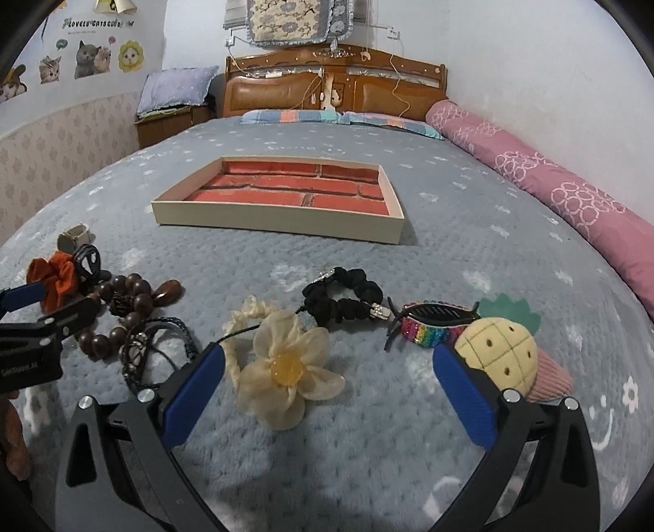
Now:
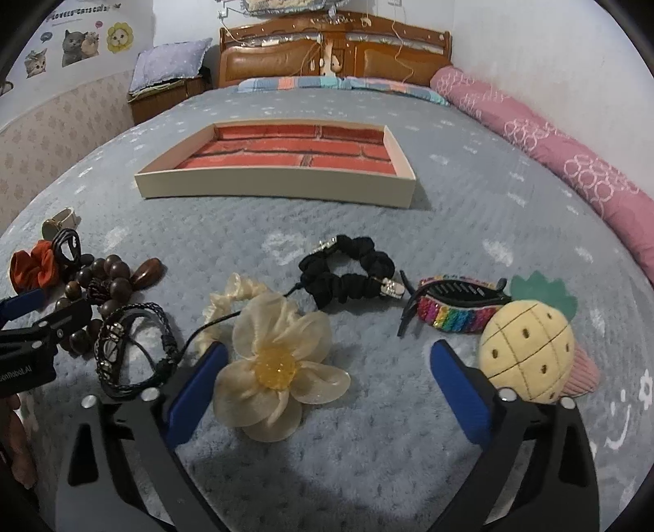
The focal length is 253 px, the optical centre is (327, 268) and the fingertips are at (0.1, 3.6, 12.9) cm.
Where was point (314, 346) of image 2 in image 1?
[317, 354]
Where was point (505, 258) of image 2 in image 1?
[482, 285]
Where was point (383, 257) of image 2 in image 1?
[373, 286]
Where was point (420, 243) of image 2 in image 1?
[406, 274]
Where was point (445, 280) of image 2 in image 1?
[425, 304]
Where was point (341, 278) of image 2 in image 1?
[338, 302]
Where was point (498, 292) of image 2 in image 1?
[471, 313]
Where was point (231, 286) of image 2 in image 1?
[247, 306]
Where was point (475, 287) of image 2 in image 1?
[451, 309]
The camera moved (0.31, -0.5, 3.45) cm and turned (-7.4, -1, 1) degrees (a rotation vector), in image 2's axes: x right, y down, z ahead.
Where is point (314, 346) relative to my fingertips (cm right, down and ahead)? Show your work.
In image 1: (317, 354)
Lens distortion: small
With the camera's turn undone = (317, 354) rotated by (7.4, 1, -1) degrees = (323, 319)
Parallax in y = 319 − 346 = -27 px
Pixels from centre = 319 − 268 = 51 px
Depth = (focal length × move down − pixels from centre × move ahead) ÷ parallax = (253 × (-0.5) − 51 × 3.45) ÷ (-27) = (-126.5 − 175.95) ÷ (-27) = -302.45 ÷ (-27) = 11.2 cm
Right of the camera = (x − centre x) × depth ÷ focal length = (314 − 327) × 11.2 ÷ 253 = -0.6 cm
Down from the camera = (y − centre y) × depth ÷ focal length = (346 − 268) × 11.2 ÷ 253 = 3.5 cm
Offset = (right, down, depth) − fingertips = (-0.6, 3.5, 11.2) − (0.1, 3.6, 12.9) = (-0.7, -0.1, -1.7) cm
Would the fingertips close on that exact spot? yes
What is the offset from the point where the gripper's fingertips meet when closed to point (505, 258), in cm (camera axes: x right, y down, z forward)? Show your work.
In image 1: (482, 285)
Lens distortion: too large to triangulate
Depth by eye ≈ 19.5 cm
Right of the camera ≈ 16.7 cm
Down from the camera ≈ -1.0 cm
Offset = (right, down, depth) − fingertips = (16.7, -1.0, 19.5) − (0.1, 3.6, 12.9) = (16.6, -4.6, 6.6) cm
Would the fingertips close on that exact spot? no
